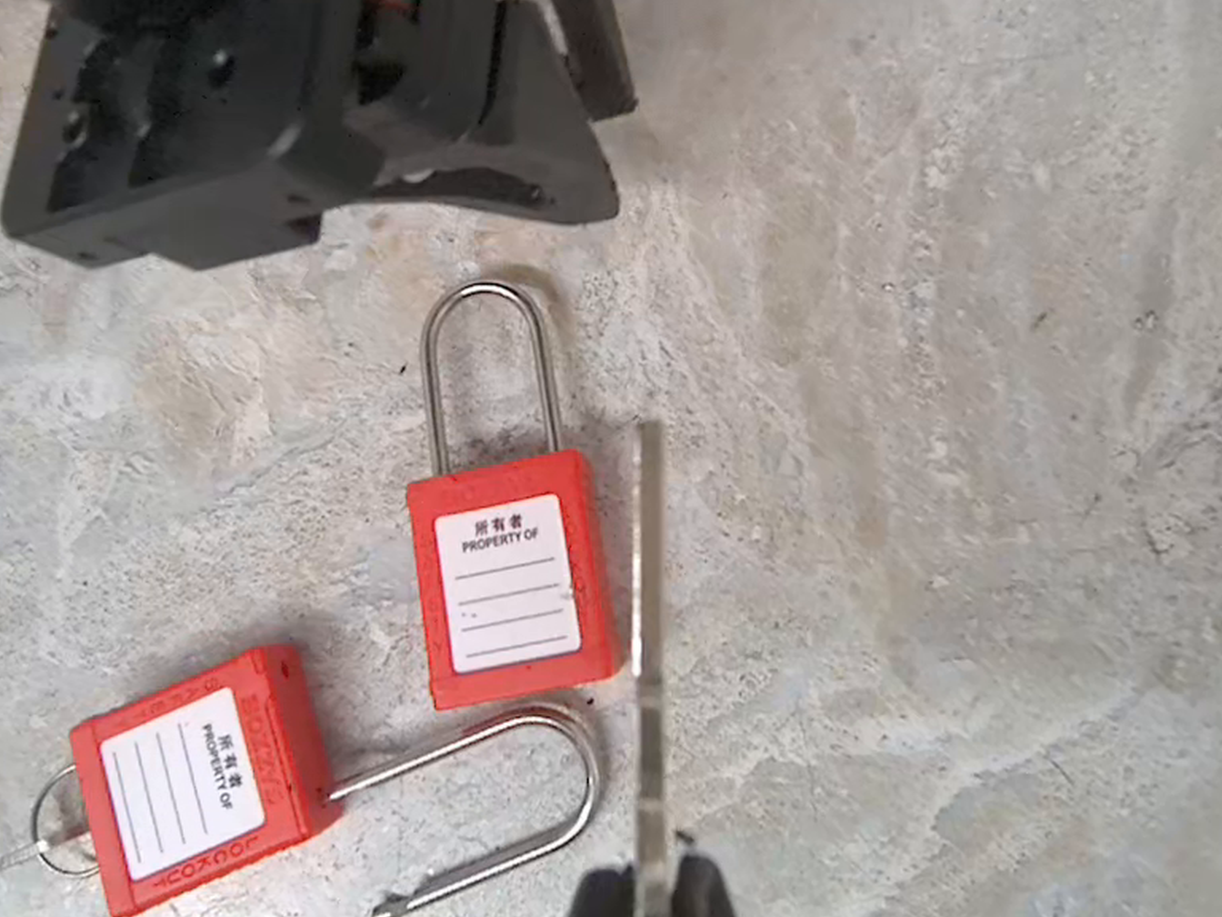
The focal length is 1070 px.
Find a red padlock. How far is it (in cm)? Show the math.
Pixel: (503, 527)
Edge pixels: (407, 503), (590, 478)
Size in pixels = sqrt((590 - 407)^2 + (503 - 478)^2) = 185 px
Actual size: about 4.0 cm
Depth = focal length * actual size / size in pixels = 1070 * 4.0 / 185 = 23.1 cm
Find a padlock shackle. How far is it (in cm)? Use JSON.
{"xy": [481, 288], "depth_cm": 25.9}
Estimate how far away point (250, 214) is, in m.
0.136
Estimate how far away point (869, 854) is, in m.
0.226
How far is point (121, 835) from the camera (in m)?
0.226
